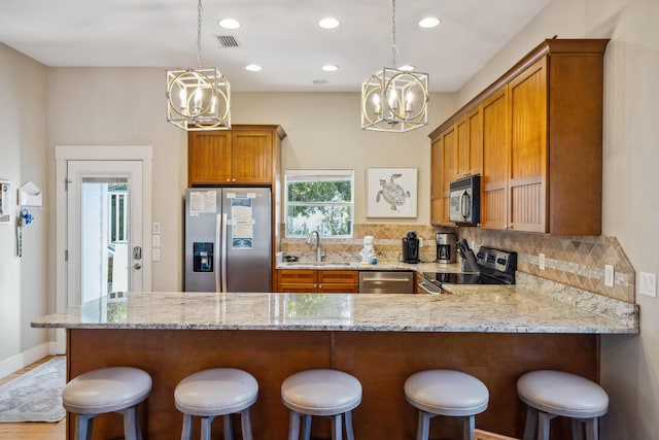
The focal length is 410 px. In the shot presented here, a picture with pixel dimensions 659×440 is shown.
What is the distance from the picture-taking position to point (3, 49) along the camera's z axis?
3887mm

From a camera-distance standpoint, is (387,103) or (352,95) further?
(352,95)

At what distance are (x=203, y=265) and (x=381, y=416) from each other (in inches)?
109

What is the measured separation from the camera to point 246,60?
13.6 feet

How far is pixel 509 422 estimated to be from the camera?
224 cm

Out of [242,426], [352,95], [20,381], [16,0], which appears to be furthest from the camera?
[352,95]

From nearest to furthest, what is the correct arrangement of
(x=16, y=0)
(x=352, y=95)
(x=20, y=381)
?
(x=16, y=0), (x=20, y=381), (x=352, y=95)

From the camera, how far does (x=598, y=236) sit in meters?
2.36

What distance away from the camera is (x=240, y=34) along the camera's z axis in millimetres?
3566

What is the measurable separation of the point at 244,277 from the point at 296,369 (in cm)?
231

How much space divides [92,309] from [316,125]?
11.6ft

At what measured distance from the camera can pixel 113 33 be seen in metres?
3.59

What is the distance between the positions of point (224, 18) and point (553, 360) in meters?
3.29

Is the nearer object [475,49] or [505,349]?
[505,349]

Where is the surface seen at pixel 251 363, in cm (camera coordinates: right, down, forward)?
(-43, 79, 226)

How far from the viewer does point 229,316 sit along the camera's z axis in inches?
84.4

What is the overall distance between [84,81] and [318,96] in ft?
8.57

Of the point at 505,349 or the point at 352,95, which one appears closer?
the point at 505,349

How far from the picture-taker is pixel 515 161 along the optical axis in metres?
2.74

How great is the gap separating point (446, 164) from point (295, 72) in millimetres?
1907

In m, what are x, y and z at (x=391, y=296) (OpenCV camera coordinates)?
(0.42, 0.51, 2.78)

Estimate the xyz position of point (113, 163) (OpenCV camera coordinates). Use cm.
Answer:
(-231, -61, 441)

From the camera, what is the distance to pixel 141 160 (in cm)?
440
